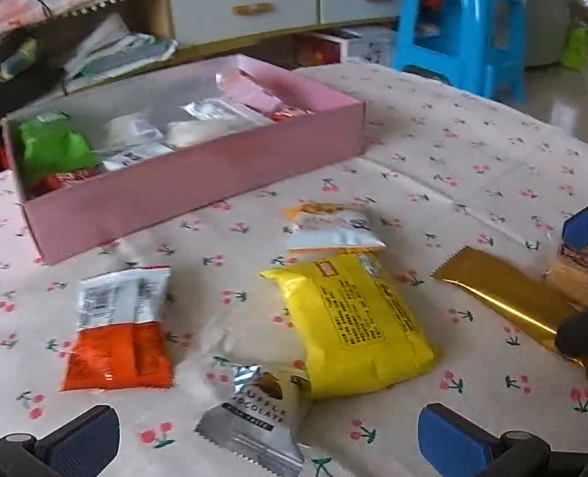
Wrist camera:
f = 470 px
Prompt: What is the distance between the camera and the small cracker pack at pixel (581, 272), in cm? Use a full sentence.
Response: The photo places the small cracker pack at pixel (581, 272) at a depth of 21.6 centimetres.

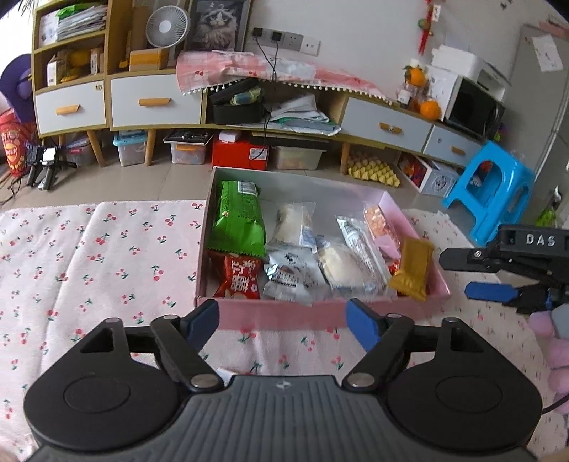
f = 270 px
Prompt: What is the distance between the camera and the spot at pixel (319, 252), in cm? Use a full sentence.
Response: The photo places the spot at pixel (319, 252) at a depth of 26.7 centimetres.

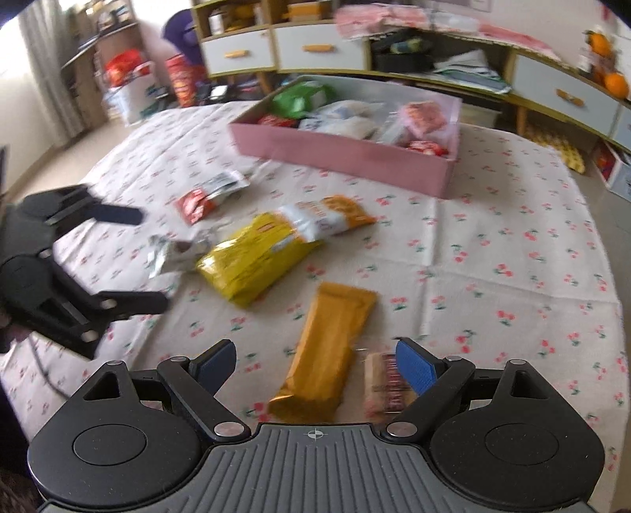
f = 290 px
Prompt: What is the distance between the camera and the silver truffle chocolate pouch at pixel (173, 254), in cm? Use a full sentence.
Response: The photo places the silver truffle chocolate pouch at pixel (173, 254) at a depth of 22.2 centimetres.

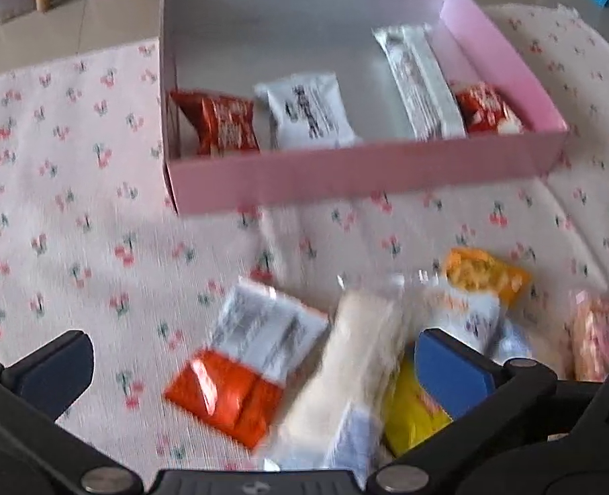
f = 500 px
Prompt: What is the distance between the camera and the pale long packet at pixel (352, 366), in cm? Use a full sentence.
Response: The photo places the pale long packet at pixel (352, 366) at a depth of 21.2 centimetres.

